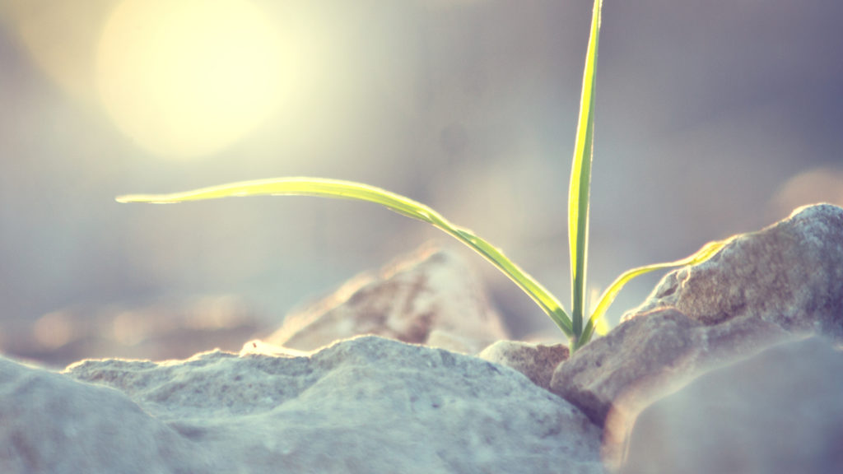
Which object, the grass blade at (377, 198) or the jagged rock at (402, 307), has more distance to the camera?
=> jagged rock
